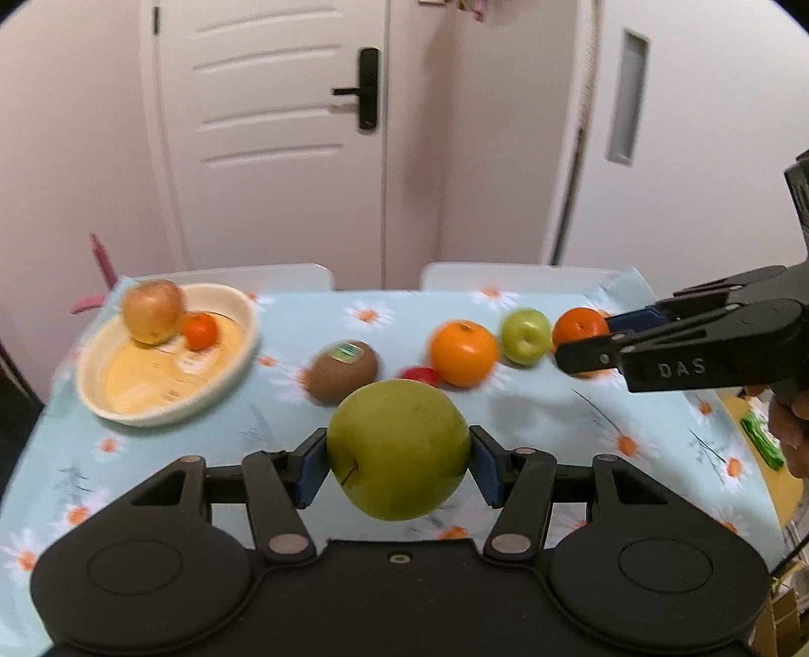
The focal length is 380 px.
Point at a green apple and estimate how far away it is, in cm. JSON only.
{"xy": [397, 438], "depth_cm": 11.7}
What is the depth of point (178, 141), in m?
0.982
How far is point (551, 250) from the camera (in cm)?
50.1
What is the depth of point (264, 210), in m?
1.200
